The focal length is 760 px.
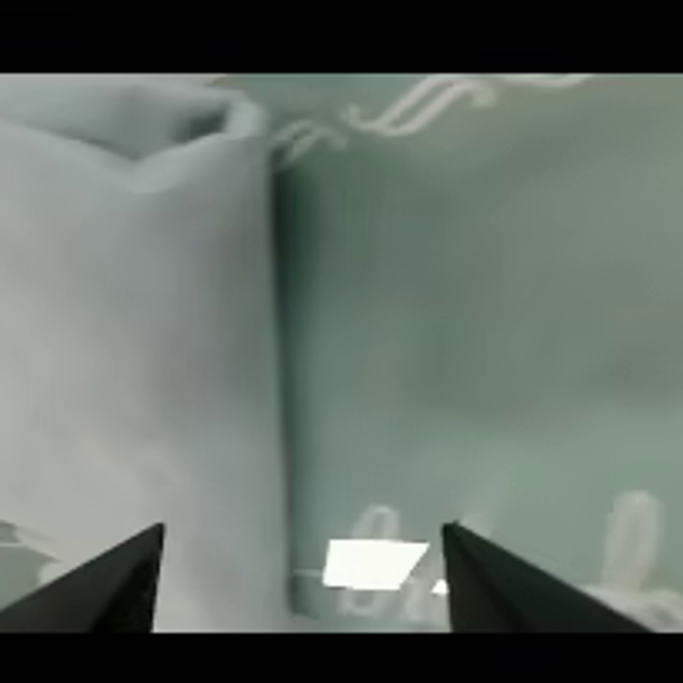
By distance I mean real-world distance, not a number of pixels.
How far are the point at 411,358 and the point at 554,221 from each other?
1.81 inches

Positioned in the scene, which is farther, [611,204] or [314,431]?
[314,431]

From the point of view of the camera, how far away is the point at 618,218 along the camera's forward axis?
0.485 ft

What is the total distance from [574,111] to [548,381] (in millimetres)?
54

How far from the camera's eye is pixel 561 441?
16.9cm

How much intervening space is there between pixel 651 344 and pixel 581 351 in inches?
0.53

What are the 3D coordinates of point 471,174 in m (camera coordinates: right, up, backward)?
(0.026, 0.033, -0.159)

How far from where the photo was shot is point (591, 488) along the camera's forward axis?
167 mm

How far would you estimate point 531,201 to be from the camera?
154 mm

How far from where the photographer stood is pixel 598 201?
14.8 centimetres

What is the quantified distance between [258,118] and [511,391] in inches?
3.31

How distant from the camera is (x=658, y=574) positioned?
0.168 m

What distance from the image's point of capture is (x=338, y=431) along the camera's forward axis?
200 mm

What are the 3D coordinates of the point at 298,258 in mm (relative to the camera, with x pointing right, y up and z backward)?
(-11, 20, -187)

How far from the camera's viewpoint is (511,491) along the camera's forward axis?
17.8 cm

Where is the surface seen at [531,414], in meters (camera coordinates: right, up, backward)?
(0.042, -0.016, -0.171)

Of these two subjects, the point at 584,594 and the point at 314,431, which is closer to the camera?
the point at 584,594

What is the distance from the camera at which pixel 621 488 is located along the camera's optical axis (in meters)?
0.166

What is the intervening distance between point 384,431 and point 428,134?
2.86 inches

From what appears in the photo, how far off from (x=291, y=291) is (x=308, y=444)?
0.044 metres
